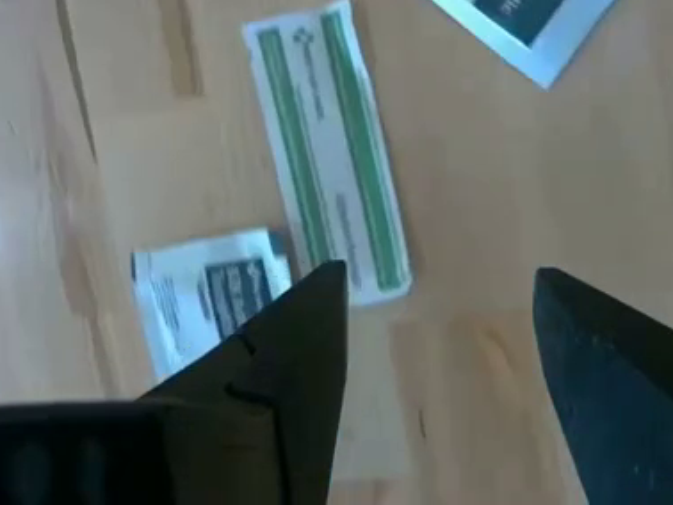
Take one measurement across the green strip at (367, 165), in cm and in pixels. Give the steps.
Actual size ≈ 8.3 cm
Opposite edges: (334, 14), (395, 287)
Size in pixels = √((395 − 334)² + (287 − 14)²) = 280 px
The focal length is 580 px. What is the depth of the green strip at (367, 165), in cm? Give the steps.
Depth = focal length × actual size ÷ size in pixels = 580 × 8.3 ÷ 280 = 17.2 cm
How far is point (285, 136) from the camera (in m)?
0.175
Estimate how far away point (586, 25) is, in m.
0.155
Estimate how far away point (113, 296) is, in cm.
19.2
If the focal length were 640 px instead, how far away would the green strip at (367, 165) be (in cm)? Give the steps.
Depth = focal length × actual size ÷ size in pixels = 640 × 8.3 ÷ 280 = 19.0 cm
